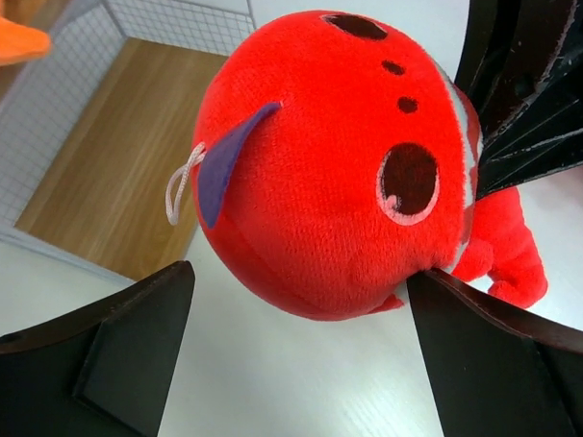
How far from the camera would you say the spot at pixel (12, 327) is?
~376 mm.
Estimate how far from the lens the spot at pixel (384, 86) is.
~116 mm.
How far does the spot at pixel (508, 211) lie from the point of view of this shot?
~187 mm.
